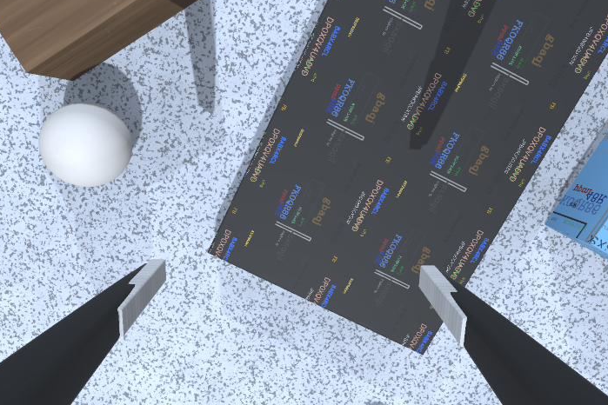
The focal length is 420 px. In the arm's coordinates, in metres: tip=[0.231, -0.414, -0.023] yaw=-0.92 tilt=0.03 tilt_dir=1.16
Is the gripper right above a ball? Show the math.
Ball: at (85, 144)
Where the gripper would land: (294, 228)
Offset right in the picture: about -0.097 m
Offset up in the picture: about 0.043 m
Picture right, in the arm's axes = (cos(yaw), sin(yaw)) = (cos(-0.92), sin(-0.92)) = (0.606, -0.796)
Picture up, in the arm's axes = (-sin(yaw), cos(yaw)) = (0.796, 0.606)
Move = offset right * picture right + offset up * picture up = -0.097 * (0.606, -0.796) + 0.043 * (0.796, 0.606) = (-0.025, 0.103) m
Goal = tip + move = (0.231, -0.414) + (-0.025, 0.103) = (0.206, -0.311) m
Length of the move = sqrt((-0.025)^2 + 0.103^2) = 0.106 m
Lined up (within 0.02 m)? 0.106 >= 0.02, so no
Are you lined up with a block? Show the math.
Block: at (79, 23)
Where the gripper would land: (294, 228)
Offset right in the picture: about -0.097 m
Offset up in the picture: about 0.096 m
Picture right, in the arm's axes = (cos(yaw), sin(yaw)) = (cos(-0.92), sin(-0.92)) = (0.606, -0.796)
Picture up, in the arm's axes = (-sin(yaw), cos(yaw)) = (0.796, 0.606)
Move = offset right * picture right + offset up * picture up = -0.097 * (0.606, -0.796) + 0.096 * (0.796, 0.606) = (0.018, 0.135) m
Goal = tip + move = (0.231, -0.414) + (0.018, 0.135) = (0.249, -0.279) m
Length of the move = sqrt(0.018^2 + 0.135^2) = 0.136 m
Lined up (within 0.02 m)? 0.136 >= 0.02, so no
